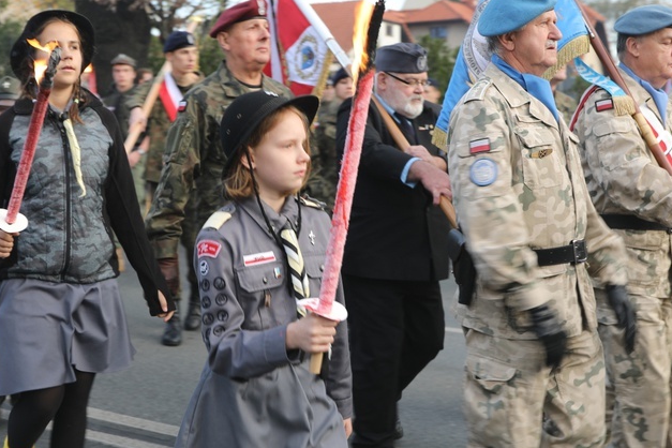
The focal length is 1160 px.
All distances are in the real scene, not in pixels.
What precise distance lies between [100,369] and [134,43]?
13.9 meters

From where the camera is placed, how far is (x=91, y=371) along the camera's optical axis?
4109 mm

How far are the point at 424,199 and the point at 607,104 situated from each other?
3.50ft

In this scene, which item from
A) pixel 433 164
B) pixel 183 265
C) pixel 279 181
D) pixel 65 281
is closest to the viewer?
pixel 279 181

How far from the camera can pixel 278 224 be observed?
3.18 metres

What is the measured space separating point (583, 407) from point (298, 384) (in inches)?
42.0

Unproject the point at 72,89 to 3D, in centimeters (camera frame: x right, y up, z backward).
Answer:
(-94, 48, -414)

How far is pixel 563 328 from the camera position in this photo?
341 centimetres

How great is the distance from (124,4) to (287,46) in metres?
12.1

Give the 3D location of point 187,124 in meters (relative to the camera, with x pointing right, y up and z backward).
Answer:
(-0.69, 0.46, -5.39)

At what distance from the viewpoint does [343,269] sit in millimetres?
5312

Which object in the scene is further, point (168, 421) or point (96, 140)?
point (168, 421)

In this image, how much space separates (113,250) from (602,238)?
1746mm

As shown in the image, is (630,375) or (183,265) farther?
(183,265)

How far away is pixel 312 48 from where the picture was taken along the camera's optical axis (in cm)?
613

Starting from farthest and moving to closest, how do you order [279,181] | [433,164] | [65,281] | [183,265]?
1. [183,265]
2. [433,164]
3. [65,281]
4. [279,181]

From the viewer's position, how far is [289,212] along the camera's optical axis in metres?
3.26

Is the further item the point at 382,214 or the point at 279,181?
the point at 382,214

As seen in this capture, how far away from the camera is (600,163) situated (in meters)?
4.50

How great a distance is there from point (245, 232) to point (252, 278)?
13 centimetres

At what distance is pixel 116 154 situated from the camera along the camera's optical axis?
14.0 ft

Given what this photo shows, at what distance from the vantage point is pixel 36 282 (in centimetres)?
403

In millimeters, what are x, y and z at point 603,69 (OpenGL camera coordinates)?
(1115, 645, -4814)
